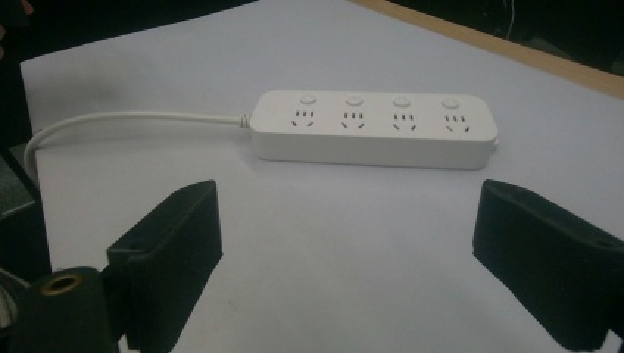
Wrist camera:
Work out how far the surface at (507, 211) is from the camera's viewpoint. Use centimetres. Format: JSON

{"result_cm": 8.1}

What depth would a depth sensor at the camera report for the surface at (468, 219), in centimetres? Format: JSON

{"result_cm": 23.1}

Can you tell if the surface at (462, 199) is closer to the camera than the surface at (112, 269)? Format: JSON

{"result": false}

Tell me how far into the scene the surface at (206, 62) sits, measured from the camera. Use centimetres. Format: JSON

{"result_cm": 42.8}

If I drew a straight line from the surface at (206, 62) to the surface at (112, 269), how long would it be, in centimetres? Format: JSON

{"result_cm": 41.6}

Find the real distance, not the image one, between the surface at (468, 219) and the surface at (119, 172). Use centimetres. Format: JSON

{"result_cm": 28.9}

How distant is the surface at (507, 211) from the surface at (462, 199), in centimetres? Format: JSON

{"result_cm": 17.7}

